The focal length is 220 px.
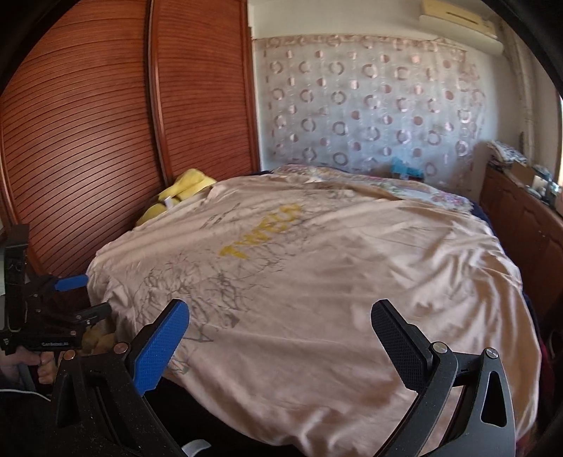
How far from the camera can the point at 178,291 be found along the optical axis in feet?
0.854

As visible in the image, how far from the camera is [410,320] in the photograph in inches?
7.88

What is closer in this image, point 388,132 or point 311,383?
point 311,383

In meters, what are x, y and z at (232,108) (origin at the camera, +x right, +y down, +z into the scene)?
(-0.287, -0.792, 1.134)

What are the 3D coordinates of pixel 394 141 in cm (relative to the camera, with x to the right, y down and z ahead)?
(109.1, -92.9, 172.6)

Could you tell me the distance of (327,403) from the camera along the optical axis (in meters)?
0.142

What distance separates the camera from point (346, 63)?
149.5 cm

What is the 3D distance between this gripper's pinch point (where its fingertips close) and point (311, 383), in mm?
99

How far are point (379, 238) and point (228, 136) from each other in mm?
1150

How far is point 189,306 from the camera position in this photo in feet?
0.792

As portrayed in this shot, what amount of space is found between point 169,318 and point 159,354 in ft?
0.062

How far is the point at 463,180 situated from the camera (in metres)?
1.504

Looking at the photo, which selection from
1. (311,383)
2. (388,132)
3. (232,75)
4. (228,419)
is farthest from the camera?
(388,132)

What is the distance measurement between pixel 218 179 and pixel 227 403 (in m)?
1.210

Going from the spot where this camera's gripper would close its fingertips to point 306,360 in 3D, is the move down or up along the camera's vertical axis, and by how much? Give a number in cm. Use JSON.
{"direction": "down", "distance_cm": 7.7}

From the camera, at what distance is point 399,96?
1.459 metres

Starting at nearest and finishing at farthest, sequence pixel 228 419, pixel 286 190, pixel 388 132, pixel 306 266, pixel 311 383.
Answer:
pixel 228 419 → pixel 311 383 → pixel 306 266 → pixel 286 190 → pixel 388 132

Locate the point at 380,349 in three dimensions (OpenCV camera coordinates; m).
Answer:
(0.099, 0.109, 0.178)

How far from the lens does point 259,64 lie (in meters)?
1.841

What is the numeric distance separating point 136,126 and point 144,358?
99.1 cm

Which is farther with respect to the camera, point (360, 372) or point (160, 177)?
point (160, 177)

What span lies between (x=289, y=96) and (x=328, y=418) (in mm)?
2438

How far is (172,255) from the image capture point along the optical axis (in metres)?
0.326

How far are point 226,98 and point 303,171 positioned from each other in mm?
719

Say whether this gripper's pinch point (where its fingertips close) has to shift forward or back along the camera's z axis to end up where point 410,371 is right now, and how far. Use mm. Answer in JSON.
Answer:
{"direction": "back", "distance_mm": 68}

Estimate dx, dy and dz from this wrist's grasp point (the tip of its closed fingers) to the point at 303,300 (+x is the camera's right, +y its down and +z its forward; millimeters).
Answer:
(26, 34, 116)
